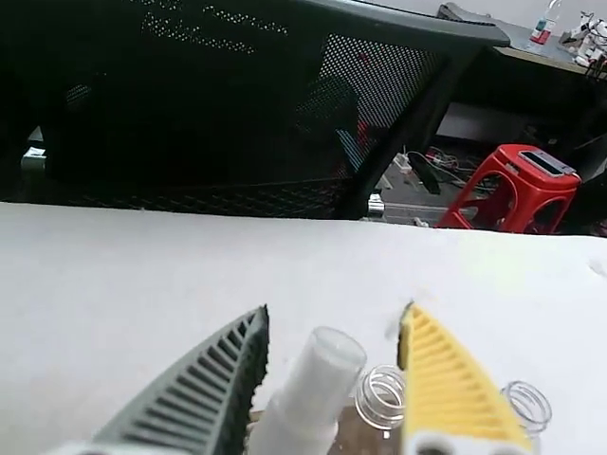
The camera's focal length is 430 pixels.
Which sits closer to the camera, point column 468, row 46 or point column 309, row 322, in this frame?
Closer: point column 309, row 322

Identify whichever of point column 462, row 31 and point column 339, row 72 lies farther from the camera.
My answer is point column 339, row 72.

Distance of point column 270, row 232 from the lens in cm?
40.2 cm, roughly.

distance point column 339, row 72 and point column 468, row 46
Give it in cm.
Close to 13.1 cm.

